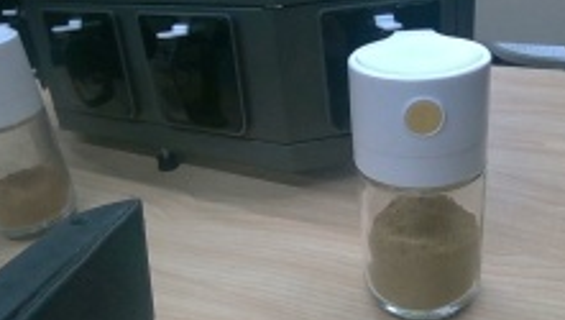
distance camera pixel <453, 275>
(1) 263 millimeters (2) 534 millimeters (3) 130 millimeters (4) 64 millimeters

(1)

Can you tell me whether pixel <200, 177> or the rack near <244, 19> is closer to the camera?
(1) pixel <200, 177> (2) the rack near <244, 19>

(2)

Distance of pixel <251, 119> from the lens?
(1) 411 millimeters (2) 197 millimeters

(1)

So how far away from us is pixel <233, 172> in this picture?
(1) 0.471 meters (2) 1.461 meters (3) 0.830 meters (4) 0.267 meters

(1)

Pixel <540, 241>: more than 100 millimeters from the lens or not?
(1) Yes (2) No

(1)

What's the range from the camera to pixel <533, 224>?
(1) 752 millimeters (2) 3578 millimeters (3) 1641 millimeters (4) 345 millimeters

(4)

